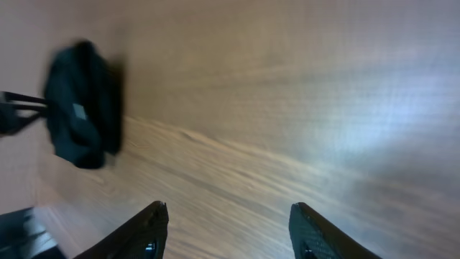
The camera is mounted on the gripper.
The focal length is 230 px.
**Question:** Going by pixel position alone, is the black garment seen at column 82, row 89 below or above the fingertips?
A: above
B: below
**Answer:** A

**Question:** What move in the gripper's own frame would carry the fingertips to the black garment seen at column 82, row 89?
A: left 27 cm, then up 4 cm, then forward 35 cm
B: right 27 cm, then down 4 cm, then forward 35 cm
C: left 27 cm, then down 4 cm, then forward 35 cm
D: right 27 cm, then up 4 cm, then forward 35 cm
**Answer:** C

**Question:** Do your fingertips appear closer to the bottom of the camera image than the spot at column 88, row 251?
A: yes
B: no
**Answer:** B

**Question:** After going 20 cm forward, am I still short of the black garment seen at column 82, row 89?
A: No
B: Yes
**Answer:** B

